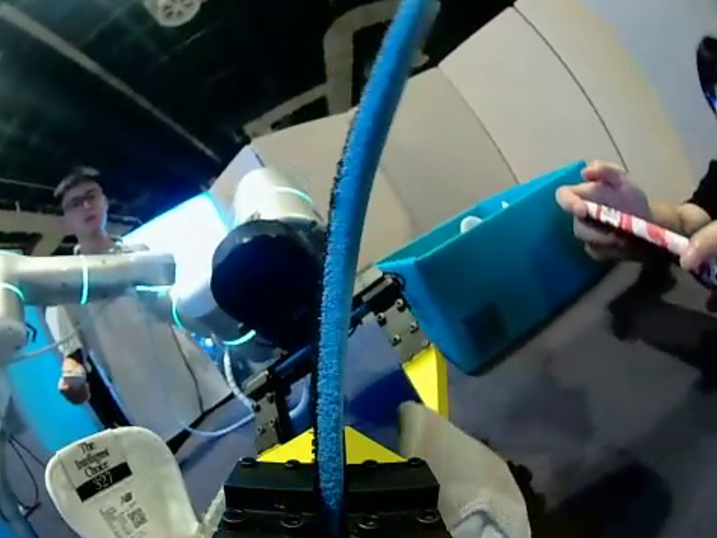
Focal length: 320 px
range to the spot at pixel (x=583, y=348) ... 0.24 m
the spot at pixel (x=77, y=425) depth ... 1.54 m
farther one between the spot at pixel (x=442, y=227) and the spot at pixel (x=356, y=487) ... the spot at pixel (x=442, y=227)
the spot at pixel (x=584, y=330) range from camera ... 0.26 m
